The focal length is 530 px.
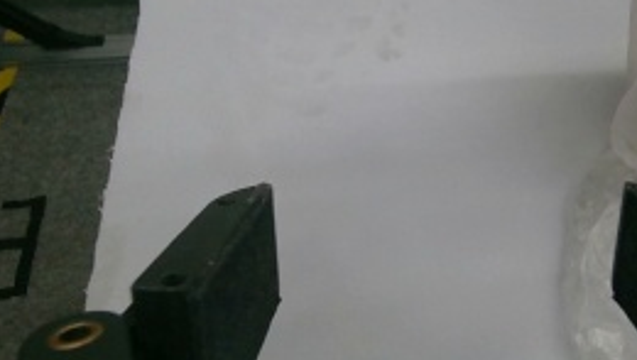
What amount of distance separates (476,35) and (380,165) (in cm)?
10.8

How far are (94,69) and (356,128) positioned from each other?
1050 mm

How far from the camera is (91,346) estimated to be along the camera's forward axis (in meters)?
0.067

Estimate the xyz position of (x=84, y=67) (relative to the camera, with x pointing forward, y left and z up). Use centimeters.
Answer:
(115.3, 46.7, 22.8)

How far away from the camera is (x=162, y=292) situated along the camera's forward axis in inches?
2.77

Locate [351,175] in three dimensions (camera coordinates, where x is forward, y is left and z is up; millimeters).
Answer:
(212, -14, 2)

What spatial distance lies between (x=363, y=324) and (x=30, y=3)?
1.373 m

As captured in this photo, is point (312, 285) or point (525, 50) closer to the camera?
point (312, 285)

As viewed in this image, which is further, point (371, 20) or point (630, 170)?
point (371, 20)

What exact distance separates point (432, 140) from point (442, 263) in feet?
0.200

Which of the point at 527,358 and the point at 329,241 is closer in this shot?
the point at 527,358

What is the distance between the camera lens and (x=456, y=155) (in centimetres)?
21.8

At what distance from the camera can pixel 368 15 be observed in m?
0.284

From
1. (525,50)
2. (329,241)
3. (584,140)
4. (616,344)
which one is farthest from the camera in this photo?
(525,50)

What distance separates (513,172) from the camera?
0.695 ft

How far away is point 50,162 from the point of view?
98.9cm

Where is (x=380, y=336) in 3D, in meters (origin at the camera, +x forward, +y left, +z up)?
(0.168, -0.020, -0.050)

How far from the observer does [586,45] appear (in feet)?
0.883

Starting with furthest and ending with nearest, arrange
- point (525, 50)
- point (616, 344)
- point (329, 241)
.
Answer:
point (525, 50), point (329, 241), point (616, 344)

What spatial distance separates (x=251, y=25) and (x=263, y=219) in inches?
8.02

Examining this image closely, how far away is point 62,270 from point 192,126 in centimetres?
71.9

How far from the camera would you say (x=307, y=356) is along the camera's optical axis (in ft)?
0.540

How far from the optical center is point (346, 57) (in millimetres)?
261
